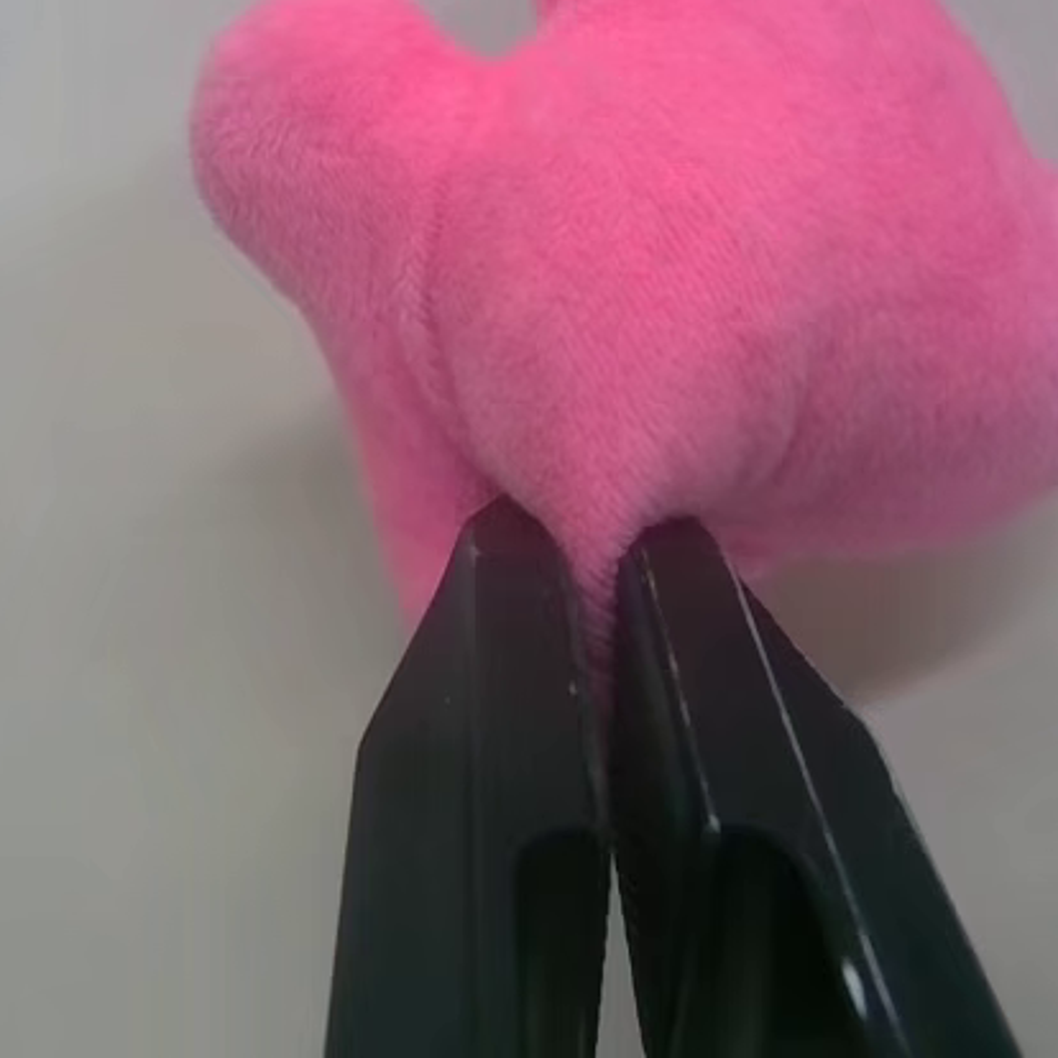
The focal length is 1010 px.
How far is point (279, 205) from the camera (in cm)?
10.3
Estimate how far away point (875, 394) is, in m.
0.09
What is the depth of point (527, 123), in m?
0.10
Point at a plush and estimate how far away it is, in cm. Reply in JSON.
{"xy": [724, 254], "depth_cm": 8.2}
